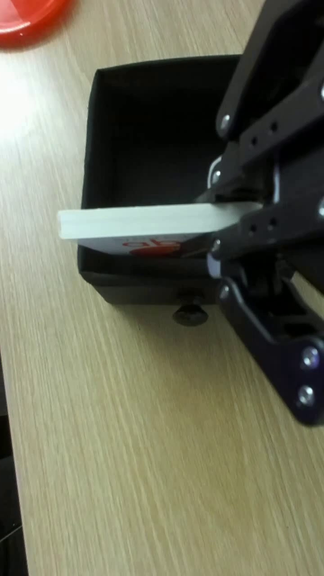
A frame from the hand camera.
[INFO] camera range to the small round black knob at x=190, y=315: 21.2 cm
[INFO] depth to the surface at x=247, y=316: 10.7 cm
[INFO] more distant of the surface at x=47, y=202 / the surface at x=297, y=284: the surface at x=47, y=202
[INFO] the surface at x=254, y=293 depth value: 11.4 cm
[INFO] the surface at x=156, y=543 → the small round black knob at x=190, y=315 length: 15.1 cm
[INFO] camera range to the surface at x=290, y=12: 9.0 cm
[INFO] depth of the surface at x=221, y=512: 21.8 cm
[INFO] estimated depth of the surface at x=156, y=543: 21.6 cm
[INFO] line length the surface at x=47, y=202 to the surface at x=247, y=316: 24.3 cm
